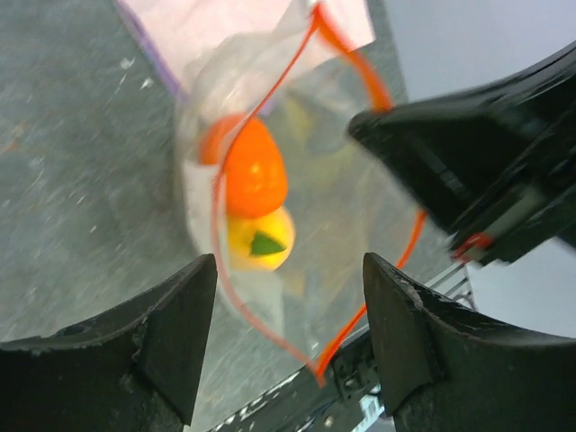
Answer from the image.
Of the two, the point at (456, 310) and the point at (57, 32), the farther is the point at (57, 32).
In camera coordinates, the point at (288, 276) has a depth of 430 millimetres.
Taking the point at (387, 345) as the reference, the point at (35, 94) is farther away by 180 millimetres.
